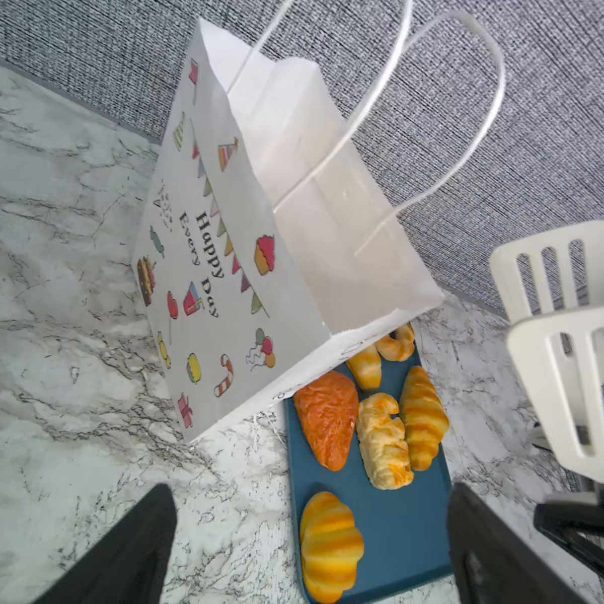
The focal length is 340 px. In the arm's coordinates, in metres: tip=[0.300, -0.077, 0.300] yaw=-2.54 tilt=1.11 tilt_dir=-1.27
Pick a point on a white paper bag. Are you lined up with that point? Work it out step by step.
White paper bag: at (265, 294)
Spot straight below the gripper: (139, 527)
Error right in the image ≈ 0.009 m
Error up in the image ≈ 0.104 m
Image right, in the arm's axes = (cos(yaw), sin(yaw)) = (cos(-2.54), sin(-2.54)) = (-0.824, -0.566)
Image up, in the arm's axes = (-sin(yaw), cos(yaw)) = (0.566, -0.824)
Move = error right × image right + error up × image up = 0.009 × (-0.824, -0.566) + 0.104 × (0.566, -0.824) = (0.051, -0.091) m
New position = tip + move = (0.300, -0.077) + (0.051, -0.091) = (0.351, -0.168) m
Distance to move = √(0.051² + (-0.091)²) = 0.104 m
Lined up (within 0.02 m)? 0.104 ≥ 0.02, so no
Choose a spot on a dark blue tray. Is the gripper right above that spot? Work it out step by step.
Dark blue tray: at (399, 519)
Spot straight below the gripper: (139, 527)
Error right in the image ≈ 0.317 m
Error up in the image ≈ 0.011 m
Image right, in the arm's axes = (cos(yaw), sin(yaw)) = (cos(-2.54), sin(-2.54)) = (-0.824, -0.566)
Image up, in the arm's axes = (-sin(yaw), cos(yaw)) = (0.566, -0.824)
Move = error right × image right + error up × image up = 0.317 × (-0.824, -0.566) + 0.011 × (0.566, -0.824) = (-0.255, -0.188) m
New position = tip + move = (0.300, -0.077) + (-0.255, -0.188) = (0.045, -0.265) m
Distance to move = √((-0.255)² + (-0.188)²) = 0.317 m
Lined up (within 0.02 m)? 0.317 ≥ 0.02, so no
